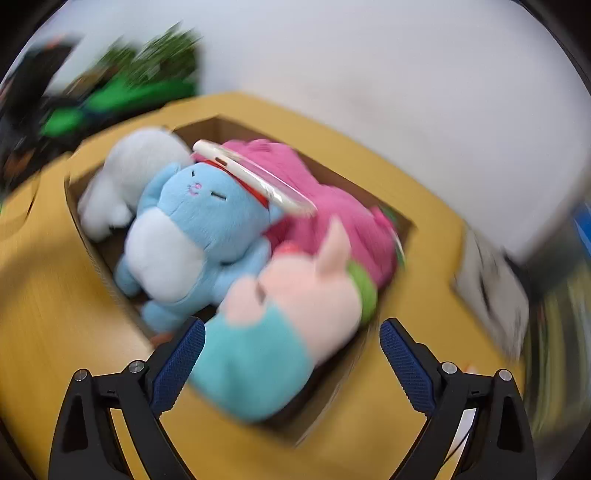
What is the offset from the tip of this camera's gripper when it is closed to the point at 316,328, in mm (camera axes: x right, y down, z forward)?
(17, 18, 32)

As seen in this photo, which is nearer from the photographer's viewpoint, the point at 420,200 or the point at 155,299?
the point at 155,299

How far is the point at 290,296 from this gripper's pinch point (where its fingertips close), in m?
0.035

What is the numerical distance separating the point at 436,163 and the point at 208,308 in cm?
74.4

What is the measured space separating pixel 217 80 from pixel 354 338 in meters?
1.217

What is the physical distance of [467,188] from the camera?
552mm

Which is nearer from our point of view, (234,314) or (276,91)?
(234,314)

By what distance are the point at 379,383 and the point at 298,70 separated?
93.9 centimetres

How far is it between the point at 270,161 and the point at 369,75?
0.584 m

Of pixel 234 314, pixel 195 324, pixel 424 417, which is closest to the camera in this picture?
pixel 195 324

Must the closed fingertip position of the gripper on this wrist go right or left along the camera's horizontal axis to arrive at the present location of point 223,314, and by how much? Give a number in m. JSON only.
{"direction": "left", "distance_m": 0.050}

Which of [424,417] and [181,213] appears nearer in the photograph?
[181,213]

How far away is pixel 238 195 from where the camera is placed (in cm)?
19.7

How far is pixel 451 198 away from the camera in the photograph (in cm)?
60.7

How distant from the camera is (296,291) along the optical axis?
0.544 feet

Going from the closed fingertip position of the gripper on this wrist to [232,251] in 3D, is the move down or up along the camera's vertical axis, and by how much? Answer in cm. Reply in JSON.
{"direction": "up", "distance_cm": 4.0}

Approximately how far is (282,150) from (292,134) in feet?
1.213

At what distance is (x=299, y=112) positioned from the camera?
0.753 metres

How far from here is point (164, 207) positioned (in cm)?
18.6

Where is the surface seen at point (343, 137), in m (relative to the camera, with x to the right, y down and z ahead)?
(0.180, -0.409, 0.705)

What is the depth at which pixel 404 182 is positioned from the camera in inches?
24.01

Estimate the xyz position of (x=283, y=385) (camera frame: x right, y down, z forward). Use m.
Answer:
(-0.006, 0.094, 0.144)

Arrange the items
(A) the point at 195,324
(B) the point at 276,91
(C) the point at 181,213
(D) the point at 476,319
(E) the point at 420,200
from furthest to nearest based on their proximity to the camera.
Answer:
1. (B) the point at 276,91
2. (E) the point at 420,200
3. (D) the point at 476,319
4. (C) the point at 181,213
5. (A) the point at 195,324

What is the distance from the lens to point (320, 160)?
1.776 ft

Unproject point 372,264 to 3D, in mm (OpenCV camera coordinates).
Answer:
(82, 10, 220)

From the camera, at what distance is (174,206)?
0.604ft

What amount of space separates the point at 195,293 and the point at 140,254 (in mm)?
67
